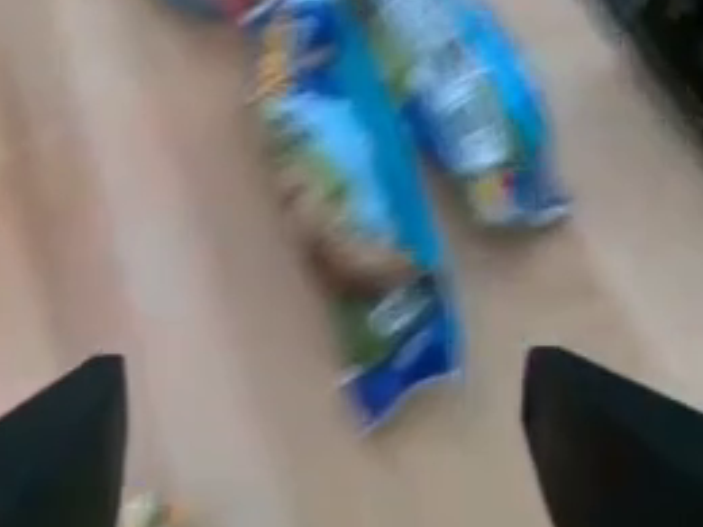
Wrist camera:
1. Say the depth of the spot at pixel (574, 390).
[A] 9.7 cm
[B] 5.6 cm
[A] 9.7 cm
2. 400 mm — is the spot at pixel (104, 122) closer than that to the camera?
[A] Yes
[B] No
[A] Yes
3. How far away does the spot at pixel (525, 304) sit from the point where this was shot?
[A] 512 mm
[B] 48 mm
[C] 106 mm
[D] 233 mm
[D] 233 mm
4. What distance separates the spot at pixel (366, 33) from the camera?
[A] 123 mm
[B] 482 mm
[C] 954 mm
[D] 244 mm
[D] 244 mm
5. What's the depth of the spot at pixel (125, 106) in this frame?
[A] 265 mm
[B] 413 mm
[A] 265 mm
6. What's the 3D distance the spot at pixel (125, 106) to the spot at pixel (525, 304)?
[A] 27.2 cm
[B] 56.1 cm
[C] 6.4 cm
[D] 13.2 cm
[D] 13.2 cm
